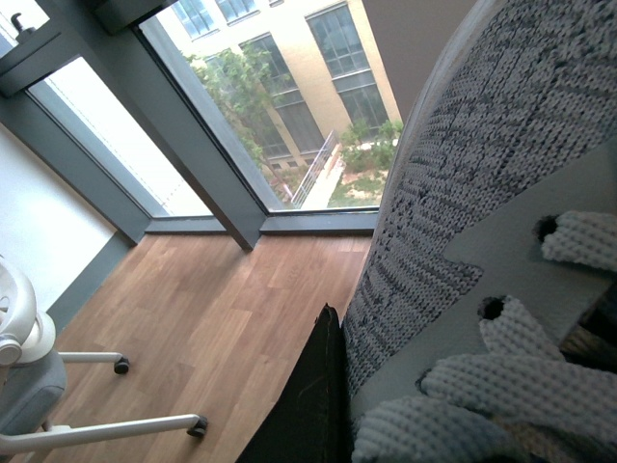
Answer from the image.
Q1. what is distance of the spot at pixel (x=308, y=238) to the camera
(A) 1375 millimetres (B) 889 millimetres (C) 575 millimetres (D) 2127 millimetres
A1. A

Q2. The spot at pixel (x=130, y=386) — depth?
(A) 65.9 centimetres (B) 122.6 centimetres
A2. B

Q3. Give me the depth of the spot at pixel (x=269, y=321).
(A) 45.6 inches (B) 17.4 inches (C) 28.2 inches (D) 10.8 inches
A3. A

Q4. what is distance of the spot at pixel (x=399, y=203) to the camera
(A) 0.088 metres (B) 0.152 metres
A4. A

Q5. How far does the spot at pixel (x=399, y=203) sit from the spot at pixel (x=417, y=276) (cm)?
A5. 2.2 centimetres.

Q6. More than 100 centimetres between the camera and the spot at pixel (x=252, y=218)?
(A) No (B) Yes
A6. B

